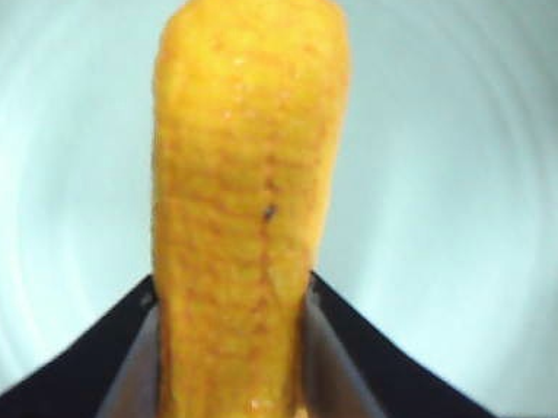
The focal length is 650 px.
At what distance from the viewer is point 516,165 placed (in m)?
0.195

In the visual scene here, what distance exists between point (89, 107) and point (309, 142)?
0.085m

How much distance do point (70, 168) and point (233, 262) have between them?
8.5 cm

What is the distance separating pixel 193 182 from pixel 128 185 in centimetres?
7.7

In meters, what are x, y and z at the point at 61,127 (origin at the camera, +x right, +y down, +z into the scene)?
(-0.058, -0.022, 0.171)

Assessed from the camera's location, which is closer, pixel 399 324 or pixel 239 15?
pixel 239 15

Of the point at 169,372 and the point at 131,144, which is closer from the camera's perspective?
the point at 169,372

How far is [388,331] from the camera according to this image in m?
0.199

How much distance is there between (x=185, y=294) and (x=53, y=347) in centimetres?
8.8

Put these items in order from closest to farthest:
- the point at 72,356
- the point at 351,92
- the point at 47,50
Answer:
the point at 72,356
the point at 47,50
the point at 351,92

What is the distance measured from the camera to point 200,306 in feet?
0.358

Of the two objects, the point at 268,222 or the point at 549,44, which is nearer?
the point at 268,222

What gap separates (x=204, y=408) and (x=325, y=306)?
2.7 centimetres

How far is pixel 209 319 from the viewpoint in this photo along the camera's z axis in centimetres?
10.9

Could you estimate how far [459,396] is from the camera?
91mm

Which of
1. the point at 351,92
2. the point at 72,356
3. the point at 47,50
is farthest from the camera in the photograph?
the point at 351,92

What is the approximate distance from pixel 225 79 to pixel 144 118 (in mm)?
78

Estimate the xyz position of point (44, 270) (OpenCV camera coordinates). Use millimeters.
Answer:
(-64, 17, 177)

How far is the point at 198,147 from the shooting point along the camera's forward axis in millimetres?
105

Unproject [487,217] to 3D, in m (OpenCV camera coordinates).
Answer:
(0.061, 0.002, 0.198)

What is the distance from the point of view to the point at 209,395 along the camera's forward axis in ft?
0.363

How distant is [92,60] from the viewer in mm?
168

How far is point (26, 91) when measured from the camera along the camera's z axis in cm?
16.5
